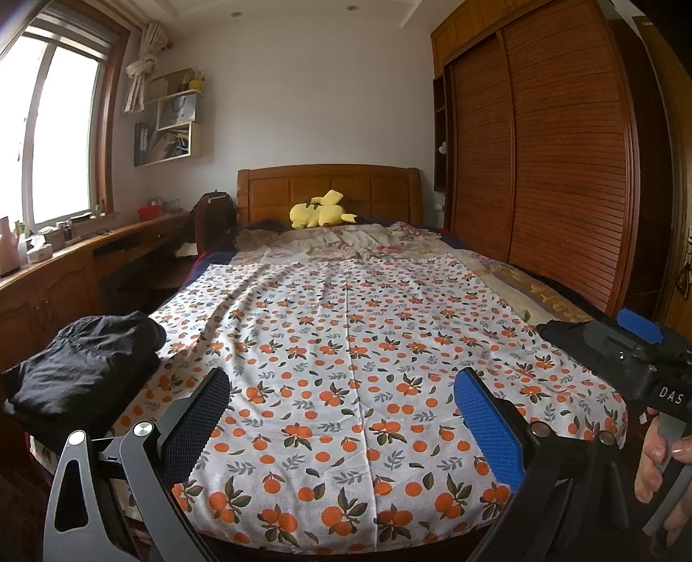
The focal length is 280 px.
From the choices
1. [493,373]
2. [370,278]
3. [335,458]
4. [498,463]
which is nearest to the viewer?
[498,463]

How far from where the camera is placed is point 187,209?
2065 millimetres

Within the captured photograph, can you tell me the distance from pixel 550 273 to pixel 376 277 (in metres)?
0.78

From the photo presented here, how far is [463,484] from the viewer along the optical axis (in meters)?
0.26

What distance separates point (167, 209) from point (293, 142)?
122.1 centimetres

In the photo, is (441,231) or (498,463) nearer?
(498,463)

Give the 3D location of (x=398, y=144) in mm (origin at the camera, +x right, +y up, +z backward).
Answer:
(455, 1180, -2139)

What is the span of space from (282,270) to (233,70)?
6.562 feet

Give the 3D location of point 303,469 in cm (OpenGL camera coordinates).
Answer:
(-5.5, -24.7, -29.7)

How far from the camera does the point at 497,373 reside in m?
0.49

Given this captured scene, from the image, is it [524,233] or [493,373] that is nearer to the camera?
[493,373]

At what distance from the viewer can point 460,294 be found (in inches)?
36.01

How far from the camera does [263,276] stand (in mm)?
1111

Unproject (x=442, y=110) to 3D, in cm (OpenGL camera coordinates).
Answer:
(82.1, 145.8, -191.3)

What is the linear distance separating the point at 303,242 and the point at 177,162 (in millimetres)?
1448

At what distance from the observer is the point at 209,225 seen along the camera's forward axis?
4.631ft

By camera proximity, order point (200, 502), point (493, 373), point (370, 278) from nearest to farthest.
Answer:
point (200, 502), point (493, 373), point (370, 278)

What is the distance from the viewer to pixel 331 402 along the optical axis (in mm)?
441

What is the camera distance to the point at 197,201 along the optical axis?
81.04 inches

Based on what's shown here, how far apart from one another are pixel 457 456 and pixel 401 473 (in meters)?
0.09

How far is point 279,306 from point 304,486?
0.62 metres

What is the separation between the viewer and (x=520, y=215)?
1.14 meters
